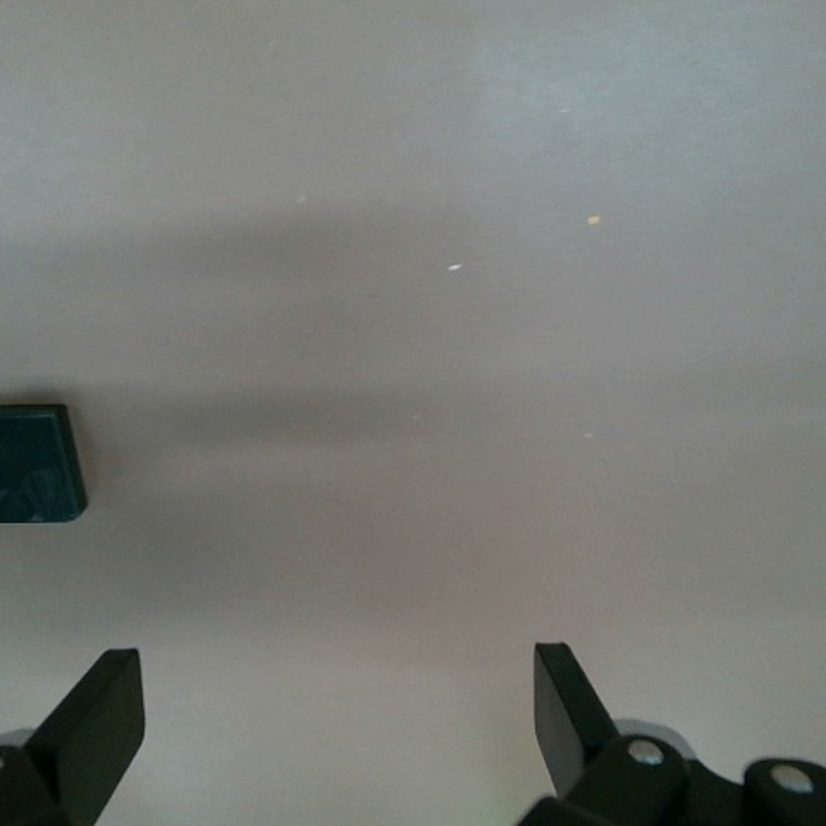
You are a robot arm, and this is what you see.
If a crop mistakenly cut the phone out of the photo, which half was removed, right or left?
A) left
B) right
Answer: A
Someone who gets it wrong says the phone is on which side of the gripper in the camera view, right or left?
A) left
B) right
Answer: B
